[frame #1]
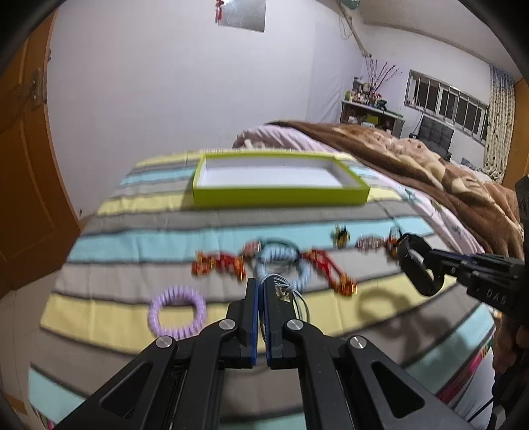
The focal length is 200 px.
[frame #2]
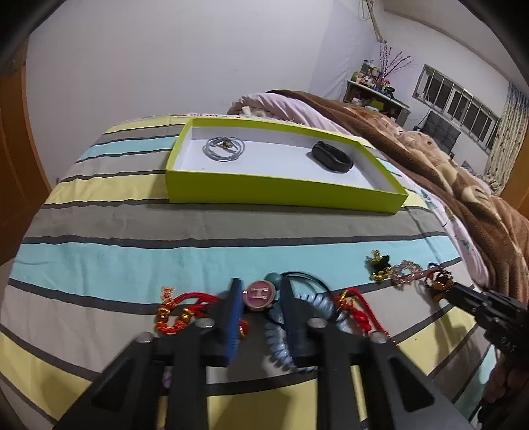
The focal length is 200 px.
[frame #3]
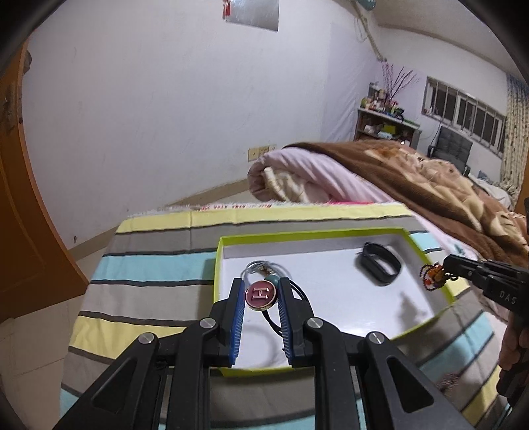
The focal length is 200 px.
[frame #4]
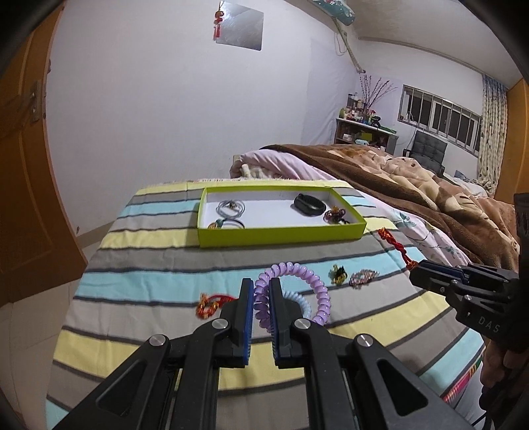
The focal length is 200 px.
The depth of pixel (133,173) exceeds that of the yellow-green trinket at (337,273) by 31 inches.
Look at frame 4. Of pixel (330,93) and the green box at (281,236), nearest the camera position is the green box at (281,236).
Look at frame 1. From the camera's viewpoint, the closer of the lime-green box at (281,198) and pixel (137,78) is the lime-green box at (281,198).
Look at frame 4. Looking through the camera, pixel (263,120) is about 59 inches away.
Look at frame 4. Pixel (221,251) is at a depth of 11 inches.
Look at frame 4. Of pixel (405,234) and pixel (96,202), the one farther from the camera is pixel (96,202).
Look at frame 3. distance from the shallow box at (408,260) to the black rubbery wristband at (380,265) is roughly 3 inches
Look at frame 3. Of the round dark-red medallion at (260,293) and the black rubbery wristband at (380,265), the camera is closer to the round dark-red medallion.
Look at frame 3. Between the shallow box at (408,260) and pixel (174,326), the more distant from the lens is the shallow box at (408,260).
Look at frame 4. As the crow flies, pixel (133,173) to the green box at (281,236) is 46 inches.
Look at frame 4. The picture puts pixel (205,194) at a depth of 15 inches.
